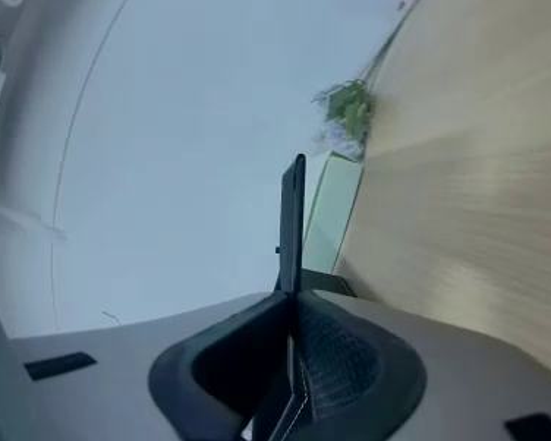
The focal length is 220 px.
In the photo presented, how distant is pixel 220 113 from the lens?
0.97m

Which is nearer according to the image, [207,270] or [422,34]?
[422,34]

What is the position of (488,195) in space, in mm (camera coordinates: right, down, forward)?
(139, -11, 108)

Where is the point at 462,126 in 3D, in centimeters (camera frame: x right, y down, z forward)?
(15.2, -7.1, 13.3)

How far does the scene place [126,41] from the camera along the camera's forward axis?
0.89 m

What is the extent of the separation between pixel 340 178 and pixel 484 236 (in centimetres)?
24.5

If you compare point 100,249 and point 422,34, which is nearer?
point 422,34

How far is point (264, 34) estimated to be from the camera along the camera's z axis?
88.8 cm

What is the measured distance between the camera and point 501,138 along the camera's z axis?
9.6 centimetres

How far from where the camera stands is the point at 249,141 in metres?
0.99

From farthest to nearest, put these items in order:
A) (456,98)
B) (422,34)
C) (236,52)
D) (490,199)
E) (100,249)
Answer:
(100,249), (236,52), (422,34), (456,98), (490,199)

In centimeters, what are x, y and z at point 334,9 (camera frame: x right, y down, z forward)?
(30.5, -113.8, 84.6)

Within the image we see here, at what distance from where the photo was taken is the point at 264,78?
0.94 meters

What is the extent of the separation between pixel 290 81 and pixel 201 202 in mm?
735

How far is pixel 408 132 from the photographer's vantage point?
217mm

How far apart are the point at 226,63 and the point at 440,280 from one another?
119.1 cm

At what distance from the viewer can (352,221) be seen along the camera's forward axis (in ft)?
1.13

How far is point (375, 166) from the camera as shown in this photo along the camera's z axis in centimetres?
29.5

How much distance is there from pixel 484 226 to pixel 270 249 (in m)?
1.00

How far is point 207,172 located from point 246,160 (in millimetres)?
198

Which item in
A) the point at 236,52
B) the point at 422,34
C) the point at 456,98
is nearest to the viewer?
the point at 456,98

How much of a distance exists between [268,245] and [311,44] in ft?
3.42
